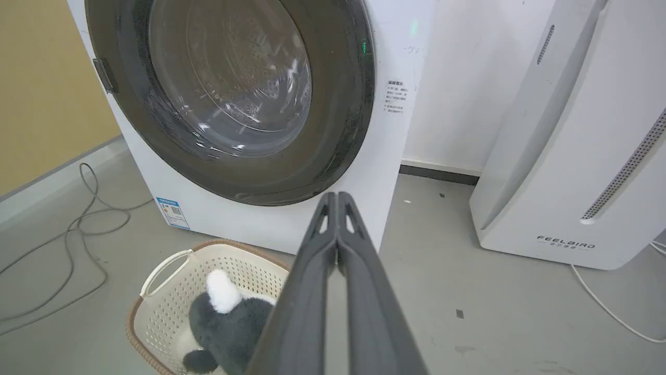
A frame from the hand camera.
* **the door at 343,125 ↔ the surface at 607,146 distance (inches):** 20.6
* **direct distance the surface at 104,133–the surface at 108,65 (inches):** 31.5
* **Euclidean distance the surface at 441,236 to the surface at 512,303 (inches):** 9.5
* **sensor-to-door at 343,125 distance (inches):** 14.8
